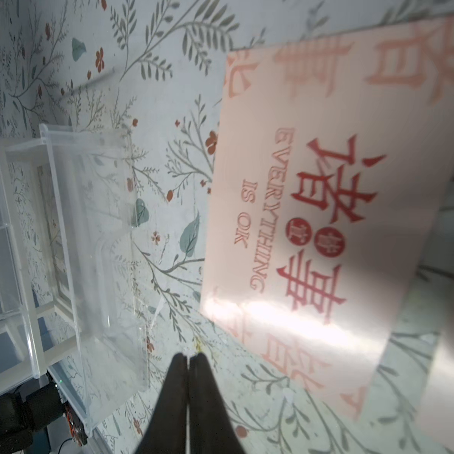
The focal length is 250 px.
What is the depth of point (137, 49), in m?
0.18
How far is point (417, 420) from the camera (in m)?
0.10
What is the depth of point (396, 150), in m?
0.09
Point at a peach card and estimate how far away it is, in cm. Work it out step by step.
Location: (347, 114)
Edge pixels: (219, 129), (436, 214)
Size in the image = sqrt((436 - 219)^2 + (214 - 129)^2) = 233 px
Real size ≈ 9.5 cm
Distance from the camera = focal length * real size / size in the image = 250 * 9.5 / 233 = 10.2 cm
